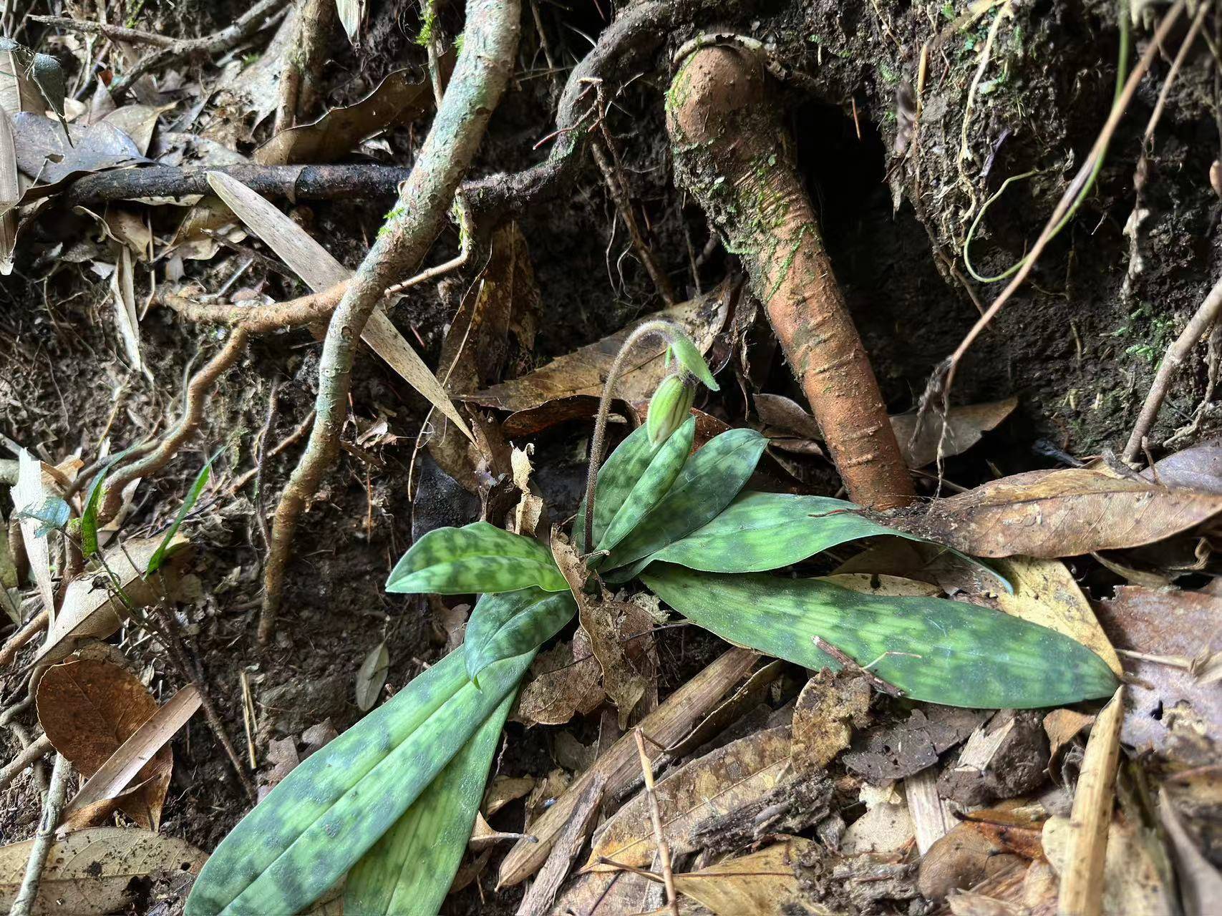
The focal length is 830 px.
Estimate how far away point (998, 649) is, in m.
0.191
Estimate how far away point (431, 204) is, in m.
0.243
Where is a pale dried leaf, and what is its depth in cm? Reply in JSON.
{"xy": [325, 278], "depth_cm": 26.7}
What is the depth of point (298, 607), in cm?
26.5
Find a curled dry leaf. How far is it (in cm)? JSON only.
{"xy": [601, 357], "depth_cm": 28.3}
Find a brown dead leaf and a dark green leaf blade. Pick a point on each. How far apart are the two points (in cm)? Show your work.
Brown dead leaf: pixel (628, 756), depth ≈ 21.6 cm
Dark green leaf blade: pixel (891, 637), depth ≈ 20.1 cm
Gap across the image ≈ 7.2 cm
Depth gap = 21.6 - 20.1 = 1.5 cm
Straight-line distance = √(gap across the image² + depth gap²) = √(7.2² + 1.5²) = 7.4 cm
